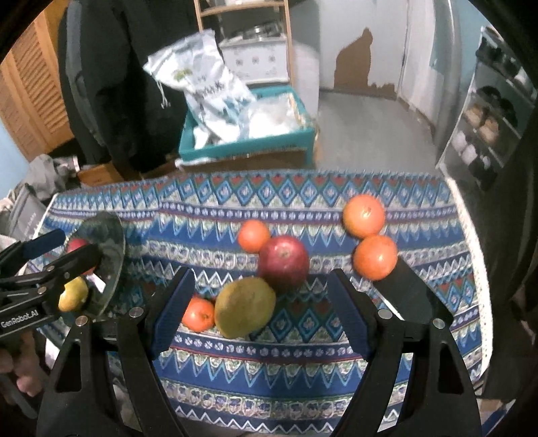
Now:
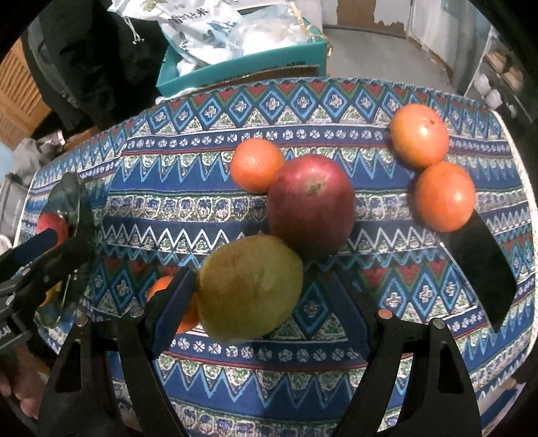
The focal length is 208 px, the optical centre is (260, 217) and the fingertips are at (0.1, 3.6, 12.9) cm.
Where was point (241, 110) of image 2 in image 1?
[245, 193]
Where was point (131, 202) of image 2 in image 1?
[166, 248]
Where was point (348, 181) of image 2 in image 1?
[306, 251]
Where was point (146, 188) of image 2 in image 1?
[178, 240]
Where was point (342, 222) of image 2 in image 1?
[301, 274]
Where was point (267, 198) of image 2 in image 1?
[258, 257]
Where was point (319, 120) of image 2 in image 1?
[296, 205]
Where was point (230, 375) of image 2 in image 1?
[228, 365]
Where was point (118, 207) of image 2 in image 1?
[155, 250]
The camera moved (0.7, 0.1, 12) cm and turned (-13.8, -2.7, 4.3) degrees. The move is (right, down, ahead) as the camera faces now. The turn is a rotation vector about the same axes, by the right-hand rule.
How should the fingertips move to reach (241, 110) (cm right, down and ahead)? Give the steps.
In image 1: (245, 193)
Lens distortion: too large to triangulate
Depth ≈ 21.3 cm
Right of the camera ≈ -2.1 cm
Down from the camera ≈ -12.2 cm
Offset = (right, down, depth) - fingertips = (-2.1, -12.2, 21.3) - (0.1, 3.6, 12.9) = (-2.2, -15.8, 8.4) cm
If I closed now, would that point be between the fingertips? no
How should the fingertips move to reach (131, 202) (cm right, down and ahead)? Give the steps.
In image 1: (166, 248)
Lens distortion: too large to triangulate
Depth ≈ 19.2 cm
Right of the camera ≈ -13.8 cm
Down from the camera ≈ -1.6 cm
Offset = (right, down, depth) - fingertips = (-13.8, -1.6, 19.2) - (0.1, 3.6, 12.9) = (-13.9, -5.2, 6.3) cm
If I closed now, would that point be between the fingertips? no
